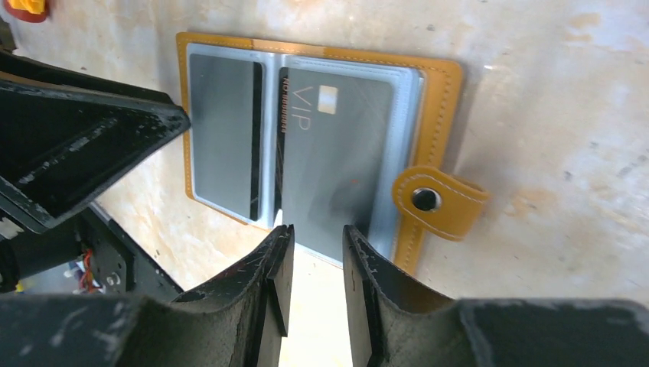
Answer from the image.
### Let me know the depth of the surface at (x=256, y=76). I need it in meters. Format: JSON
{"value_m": 0.162}

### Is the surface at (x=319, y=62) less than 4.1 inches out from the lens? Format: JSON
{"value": false}

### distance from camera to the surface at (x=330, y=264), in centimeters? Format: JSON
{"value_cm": 16.6}

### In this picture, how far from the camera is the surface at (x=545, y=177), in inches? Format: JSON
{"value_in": 4.5}

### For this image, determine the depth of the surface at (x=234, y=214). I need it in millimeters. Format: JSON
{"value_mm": 196}

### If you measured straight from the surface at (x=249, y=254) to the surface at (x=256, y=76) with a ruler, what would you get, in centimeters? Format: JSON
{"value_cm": 9.5}

